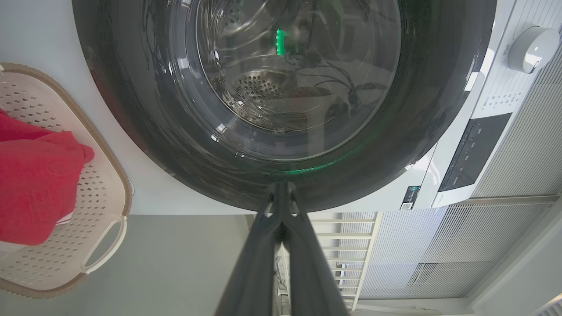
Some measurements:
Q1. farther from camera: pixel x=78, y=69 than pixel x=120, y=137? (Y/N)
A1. N

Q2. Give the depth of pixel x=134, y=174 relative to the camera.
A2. about 40.8 centimeters

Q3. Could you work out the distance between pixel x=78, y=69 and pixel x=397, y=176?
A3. about 52.0 centimeters

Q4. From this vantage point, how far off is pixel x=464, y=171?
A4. about 41.6 centimeters

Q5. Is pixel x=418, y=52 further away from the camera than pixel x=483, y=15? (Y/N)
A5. Y

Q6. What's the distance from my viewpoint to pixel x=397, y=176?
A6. about 34.2 centimeters

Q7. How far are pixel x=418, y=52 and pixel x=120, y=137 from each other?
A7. about 47.0 centimeters

